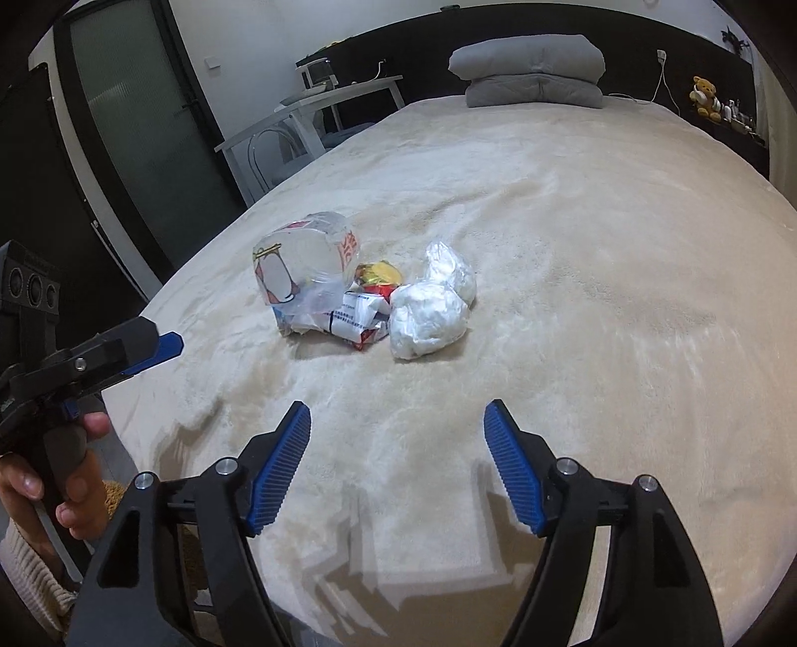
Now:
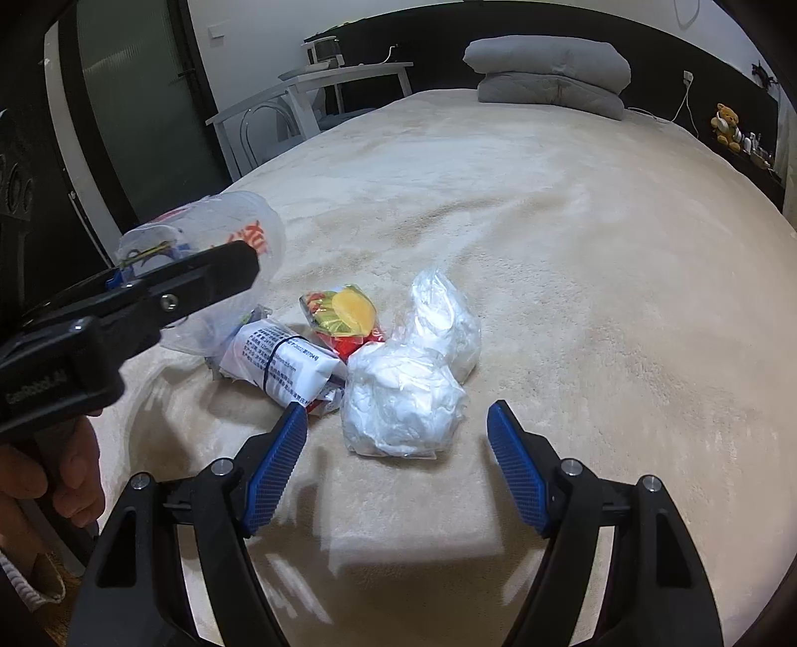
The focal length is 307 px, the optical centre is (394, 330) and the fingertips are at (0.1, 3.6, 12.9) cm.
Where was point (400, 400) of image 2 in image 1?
[426, 306]
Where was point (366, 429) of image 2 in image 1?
[407, 331]
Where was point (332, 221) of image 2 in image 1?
[357, 222]
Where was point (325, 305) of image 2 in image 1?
[368, 271]
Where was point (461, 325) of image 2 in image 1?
[460, 269]
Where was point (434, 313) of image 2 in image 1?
[442, 264]
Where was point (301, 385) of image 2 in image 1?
[359, 316]
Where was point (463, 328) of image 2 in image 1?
[462, 271]
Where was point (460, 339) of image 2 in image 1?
[461, 279]
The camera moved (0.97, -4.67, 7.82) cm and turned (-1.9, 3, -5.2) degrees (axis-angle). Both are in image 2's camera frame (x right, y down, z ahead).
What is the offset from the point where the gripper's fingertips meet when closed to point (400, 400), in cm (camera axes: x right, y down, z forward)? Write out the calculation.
Same point in image 1: (426, 306)
Lens distortion: small
Without the rotation = (426, 306) rotated by (1.9, -3, 5.2) degrees = (412, 298)
Disparity in y = 298 - 400 = -102 px
Pixels from centre = 298 - 330 = -32 px
Depth = (focal length * move down - pixels from centre * move ahead) / disparity = (307 * (-4.67) - (-32) * 7.82) / (-102) = (-1433.69 - (-250.24)) / (-102) = -1183.45 / (-102) = 11.6 cm
Right of the camera = (x - centre x) * depth / focal length = (400 - 394) * 11.6 / 307 = 0.2 cm
Down from the camera = (y - centre y) * depth / focal length = (400 - 330) * 11.6 / 307 = 2.6 cm
Offset = (right, down, depth) - fingertips = (0.2, 2.6, 11.6) - (0.1, 3.6, 12.9) = (0.1, -1.0, -1.3) cm
Would closing now pinch that exact spot? maybe
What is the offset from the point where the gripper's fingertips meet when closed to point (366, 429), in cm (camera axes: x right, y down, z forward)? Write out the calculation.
Same point in image 1: (407, 331)
Lens distortion: small
Without the rotation = (407, 331) rotated by (1.9, -3, 5.2) degrees = (391, 321)
Disparity in y = 321 - 429 = -108 px
Pixels from centre = 321 - 330 = -9 px
Depth = (focal length * move down - pixels from centre * move ahead) / disparity = (307 * (-4.67) - (-9) * 7.82) / (-108) = (-1433.69 - (-70.38)) / (-108) = -1363.31 / (-108) = 12.6 cm
Right of the camera = (x - centre x) * depth / focal length = (366 - 394) * 12.6 / 307 = -1.1 cm
Down from the camera = (y - centre y) * depth / focal length = (429 - 330) * 12.6 / 307 = 4.1 cm
Offset = (right, down, depth) - fingertips = (-1.1, 4.1, 12.6) - (0.1, 3.6, 12.9) = (-1.2, 0.5, -0.3) cm
Would closing now pinch that exact spot? yes
